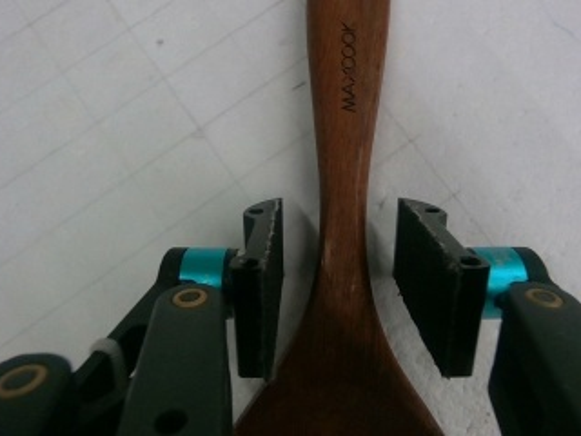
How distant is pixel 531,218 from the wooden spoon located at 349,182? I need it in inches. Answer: Roughly 2.2 in
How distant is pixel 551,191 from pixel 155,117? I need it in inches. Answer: Roughly 4.5 in
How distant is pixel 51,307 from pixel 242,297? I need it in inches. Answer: Roughly 2.8 in
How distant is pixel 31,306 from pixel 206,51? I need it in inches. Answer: Roughly 3.4 in
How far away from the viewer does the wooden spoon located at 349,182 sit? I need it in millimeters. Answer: Roughly 87 mm
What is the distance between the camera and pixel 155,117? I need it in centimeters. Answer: Roughly 11.4 cm
